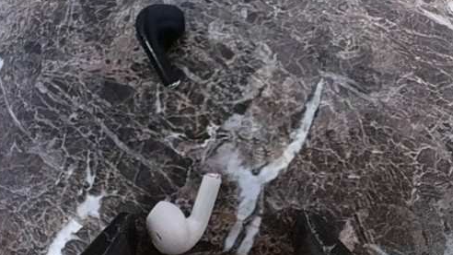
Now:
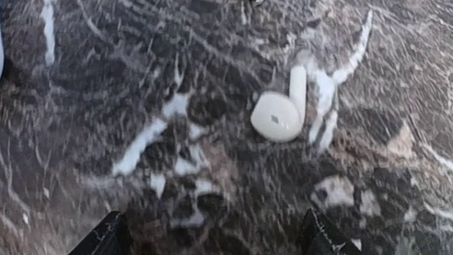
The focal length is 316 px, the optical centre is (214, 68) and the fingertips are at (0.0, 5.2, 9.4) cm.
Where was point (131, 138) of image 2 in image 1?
[52, 235]
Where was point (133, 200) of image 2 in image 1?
out of view
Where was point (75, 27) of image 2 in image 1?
out of view
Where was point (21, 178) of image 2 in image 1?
out of view
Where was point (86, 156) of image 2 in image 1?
[18, 246]
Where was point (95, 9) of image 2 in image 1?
[15, 96]
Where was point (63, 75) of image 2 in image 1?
out of view
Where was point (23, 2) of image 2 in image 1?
out of view
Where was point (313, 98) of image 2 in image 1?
[232, 202]
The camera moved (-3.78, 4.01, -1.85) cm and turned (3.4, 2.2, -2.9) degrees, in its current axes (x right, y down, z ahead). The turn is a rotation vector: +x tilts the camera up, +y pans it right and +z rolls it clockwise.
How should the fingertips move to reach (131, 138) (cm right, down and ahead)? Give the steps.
Same point in image 1: (52, 235)
Lens distortion: too large to triangulate
Depth by eye ≈ 11.0 cm
Right of the camera = (x - centre x) · depth / focal length = (131 - 214) · 11.0 / 316 = -2.9 cm
Down from the camera = (y - centre y) · depth / focal length = (138 - 68) · 11.0 / 316 = 2.4 cm
From the fingertips = (right, down, depth) - fingertips = (-2.9, 2.4, 11.0) - (0.0, 5.2, 9.4) = (-2.9, -2.8, 1.6) cm
Is that point where the fingertips would close? no
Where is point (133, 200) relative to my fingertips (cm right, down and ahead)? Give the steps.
Same point in image 1: out of view, so can't triangulate
Depth by eye ≈ 10.1 cm
Right of the camera ≈ -2.8 cm
Down from the camera ≈ 4.6 cm
From the fingertips = (right, down, depth) - fingertips = (-2.8, 4.6, 10.1) - (0.0, 5.2, 9.4) = (-2.8, -0.6, 0.7) cm
Is that point where the fingertips would close? maybe
